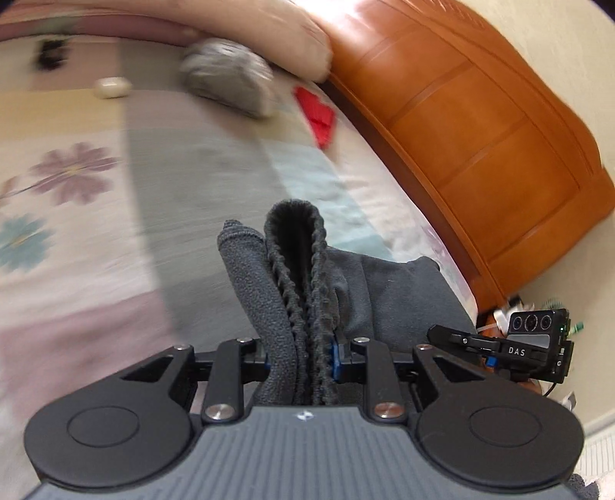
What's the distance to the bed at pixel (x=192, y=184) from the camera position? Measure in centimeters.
33.4 cm
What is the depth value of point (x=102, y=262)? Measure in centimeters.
21.9 cm
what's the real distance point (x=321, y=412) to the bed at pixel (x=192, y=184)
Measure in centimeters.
33.6 cm
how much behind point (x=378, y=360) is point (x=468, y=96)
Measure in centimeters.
57.5 cm
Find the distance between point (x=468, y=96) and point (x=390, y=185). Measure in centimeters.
40.5 cm
